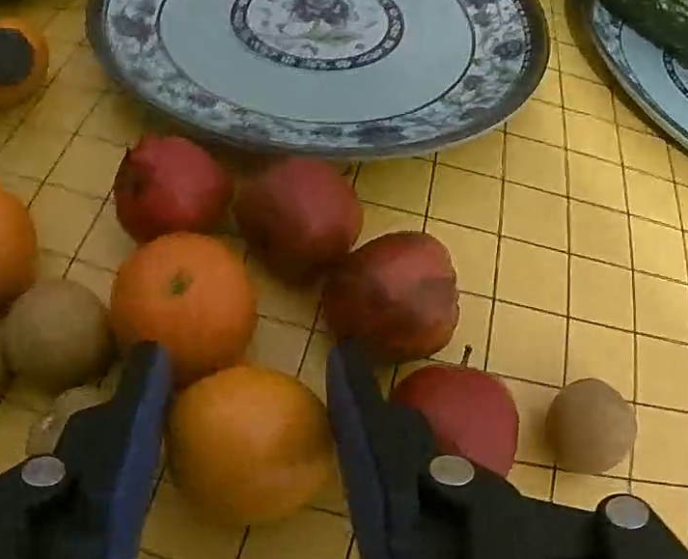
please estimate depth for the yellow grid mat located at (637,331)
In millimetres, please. About 165 mm
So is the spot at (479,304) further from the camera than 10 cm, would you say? Yes
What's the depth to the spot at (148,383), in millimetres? About 103 mm
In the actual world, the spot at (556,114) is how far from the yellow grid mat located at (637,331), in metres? About 0.088 m
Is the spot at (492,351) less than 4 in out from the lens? No
